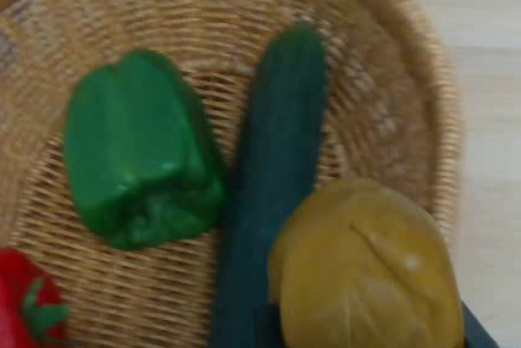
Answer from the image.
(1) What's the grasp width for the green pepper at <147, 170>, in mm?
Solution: 70 mm
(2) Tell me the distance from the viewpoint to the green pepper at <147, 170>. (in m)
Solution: 0.312 m
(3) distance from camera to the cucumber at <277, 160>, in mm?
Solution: 324 mm
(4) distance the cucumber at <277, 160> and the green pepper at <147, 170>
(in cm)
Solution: 5.7 cm
